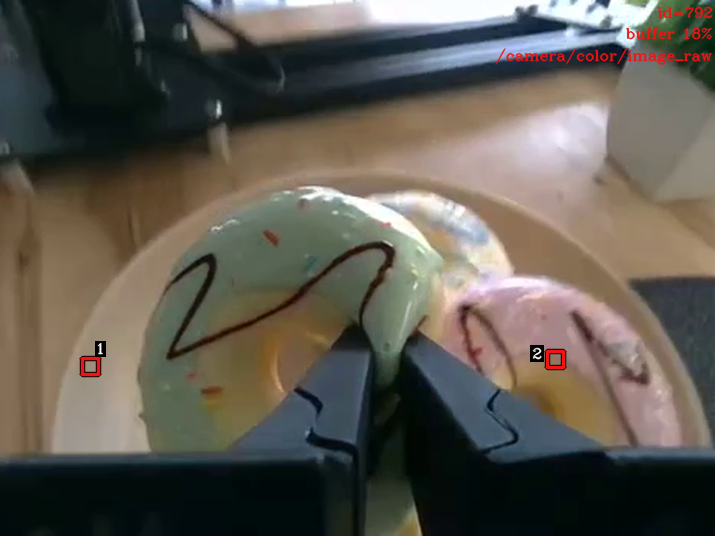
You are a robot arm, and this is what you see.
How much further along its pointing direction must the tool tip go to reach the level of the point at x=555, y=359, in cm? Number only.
2.1
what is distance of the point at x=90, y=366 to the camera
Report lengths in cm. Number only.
16.0
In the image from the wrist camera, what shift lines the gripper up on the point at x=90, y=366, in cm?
left 9.1, then down 3.2
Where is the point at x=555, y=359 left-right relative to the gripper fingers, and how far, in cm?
right 4.8
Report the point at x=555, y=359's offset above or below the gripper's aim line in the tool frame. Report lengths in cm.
down 1.7
